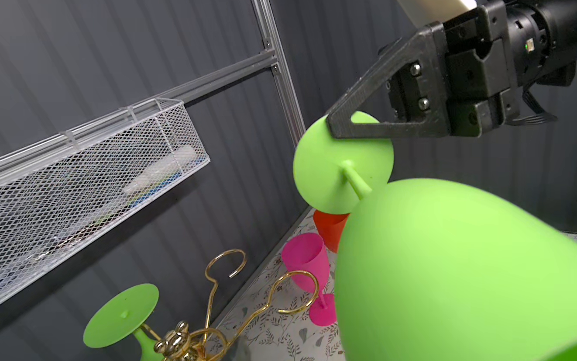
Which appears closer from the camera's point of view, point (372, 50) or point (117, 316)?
point (117, 316)

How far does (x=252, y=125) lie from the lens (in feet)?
2.623

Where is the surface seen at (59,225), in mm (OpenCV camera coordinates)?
(-299, 56, 420)

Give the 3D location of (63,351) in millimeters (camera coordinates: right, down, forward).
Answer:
(-359, 258, 510)

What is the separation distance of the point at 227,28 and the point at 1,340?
0.665m

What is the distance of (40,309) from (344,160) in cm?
53.9

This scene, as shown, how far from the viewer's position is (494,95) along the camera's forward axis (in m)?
0.161

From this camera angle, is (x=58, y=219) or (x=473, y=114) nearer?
(x=473, y=114)

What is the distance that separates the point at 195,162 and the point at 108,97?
18.0cm

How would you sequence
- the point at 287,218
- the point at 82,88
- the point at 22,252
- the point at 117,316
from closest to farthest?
the point at 117,316 → the point at 22,252 → the point at 82,88 → the point at 287,218

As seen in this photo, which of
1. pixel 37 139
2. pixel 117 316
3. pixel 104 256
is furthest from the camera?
pixel 104 256

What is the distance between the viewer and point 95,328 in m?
0.328

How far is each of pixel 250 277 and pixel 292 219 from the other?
22.3 cm

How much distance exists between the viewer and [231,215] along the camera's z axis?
2.499ft

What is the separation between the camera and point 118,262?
1.862ft

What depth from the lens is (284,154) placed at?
90.8 cm

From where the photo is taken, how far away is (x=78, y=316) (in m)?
0.524

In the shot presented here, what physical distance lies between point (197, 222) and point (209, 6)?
0.454m

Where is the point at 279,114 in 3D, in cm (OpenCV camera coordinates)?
(-2.0, -18.3, 88.7)

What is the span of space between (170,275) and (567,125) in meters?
0.852

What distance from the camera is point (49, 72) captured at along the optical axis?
47.9 cm

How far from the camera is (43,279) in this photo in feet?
1.597

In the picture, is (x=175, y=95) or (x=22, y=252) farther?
(x=175, y=95)
